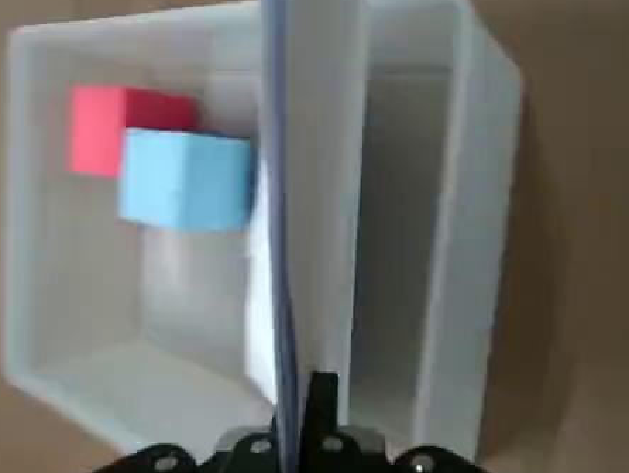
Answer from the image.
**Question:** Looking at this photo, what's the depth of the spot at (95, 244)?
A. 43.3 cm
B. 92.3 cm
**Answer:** A

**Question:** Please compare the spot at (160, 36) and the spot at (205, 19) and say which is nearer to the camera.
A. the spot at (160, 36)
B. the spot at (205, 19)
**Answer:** B

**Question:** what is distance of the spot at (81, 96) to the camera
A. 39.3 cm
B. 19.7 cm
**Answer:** A

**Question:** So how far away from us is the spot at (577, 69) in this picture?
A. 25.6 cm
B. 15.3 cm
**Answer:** A

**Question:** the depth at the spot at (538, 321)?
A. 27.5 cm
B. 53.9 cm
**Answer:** A

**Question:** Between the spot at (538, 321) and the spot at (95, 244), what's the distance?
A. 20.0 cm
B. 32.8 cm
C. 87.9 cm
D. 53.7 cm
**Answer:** B

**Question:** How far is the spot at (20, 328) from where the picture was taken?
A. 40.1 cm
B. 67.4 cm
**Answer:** A

